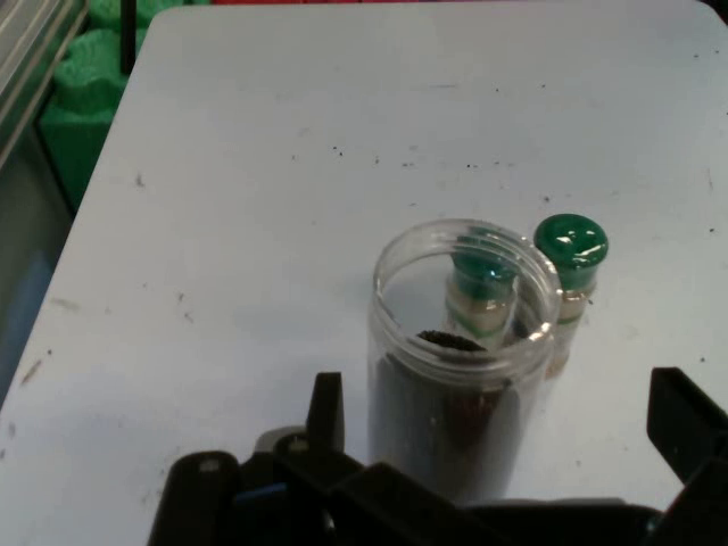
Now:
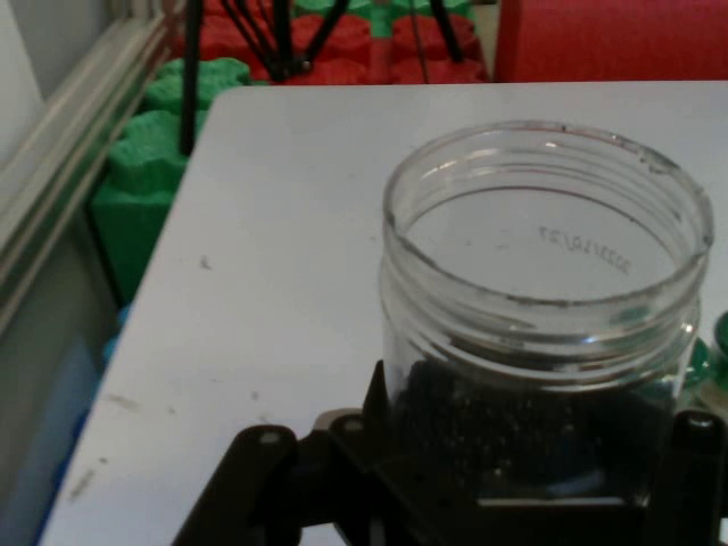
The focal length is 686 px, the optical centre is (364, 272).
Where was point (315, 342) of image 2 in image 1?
[235, 254]
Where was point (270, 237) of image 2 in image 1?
[200, 159]
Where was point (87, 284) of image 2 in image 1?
[41, 198]
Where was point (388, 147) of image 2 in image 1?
[315, 72]
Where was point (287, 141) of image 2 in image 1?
[220, 65]
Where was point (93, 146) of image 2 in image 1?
[39, 66]
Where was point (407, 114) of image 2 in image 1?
[336, 39]
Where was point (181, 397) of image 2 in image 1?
[116, 300]
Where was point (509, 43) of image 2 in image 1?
out of view
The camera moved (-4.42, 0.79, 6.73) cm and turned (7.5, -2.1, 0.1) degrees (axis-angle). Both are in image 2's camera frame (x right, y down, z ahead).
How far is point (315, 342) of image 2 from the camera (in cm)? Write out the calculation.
Same point in image 1: (235, 254)
Lens distortion: small
With the camera's turn undone = (235, 254) rotated by (-7.5, 2.1, -0.1) degrees = (260, 344)
Shift in x = 260 − 315 = -55 px
Pixels from centre = 260 − 364 = -104 px
Depth = (focal length × move right − pixels from centre × move ahead) ÷ shift = (686 × (-4.42) − (-104) × 6.73) ÷ (-55) = (-3032.12 − (-699.92)) ÷ (-55) = -2332.2 ÷ (-55) = 42.4 cm
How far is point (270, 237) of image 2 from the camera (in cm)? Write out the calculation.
Same point in image 1: (200, 159)
Lens distortion: small
With the camera's turn undone = (200, 159) rotated by (-7.5, 2.1, -0.1) degrees = (228, 251)
Shift in x = 228 − 270 = -42 px
Pixels from centre = 228 − 364 = -136 px
Depth = (focal length × move right − pixels from centre × move ahead) ÷ shift = (686 × (-4.42) − (-136) × 6.73) ÷ (-42) = (-3032.12 − (-915.28)) ÷ (-42) = -2116.84 ÷ (-42) = 50.4 cm
